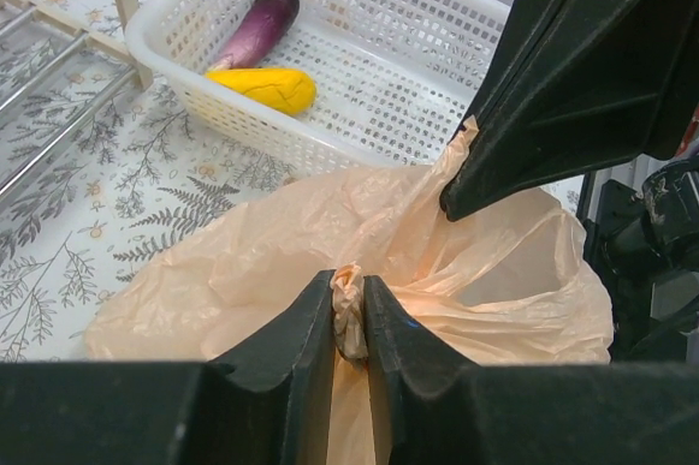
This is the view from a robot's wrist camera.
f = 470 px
Prompt: If the camera rolled a half turn around its lens axis, which side of the image would the plastic bag at pixel x=498, y=281 be on, right or left?
Response: Left.

Prompt: If the gripper moved sideways into the eggplant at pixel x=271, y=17, which side of the gripper, right or left, would trail behind the contact, as the camera sees it?
Response: Right.

